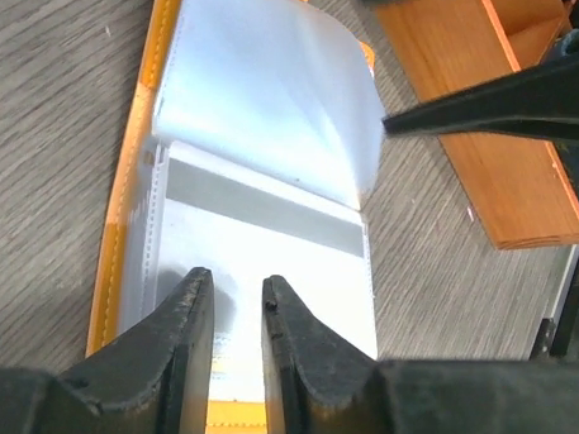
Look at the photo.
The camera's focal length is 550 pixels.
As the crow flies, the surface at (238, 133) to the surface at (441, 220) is 14.6 centimetres.
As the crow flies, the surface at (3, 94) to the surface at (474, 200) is 24.3 centimetres.
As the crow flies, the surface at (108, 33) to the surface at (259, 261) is 8.4 centimetres.
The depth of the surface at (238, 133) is 17.4 centimetres.
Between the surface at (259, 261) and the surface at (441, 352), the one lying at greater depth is the surface at (441, 352).
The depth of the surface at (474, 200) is 30.5 centimetres.
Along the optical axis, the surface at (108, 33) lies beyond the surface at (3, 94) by 2.5 centimetres.
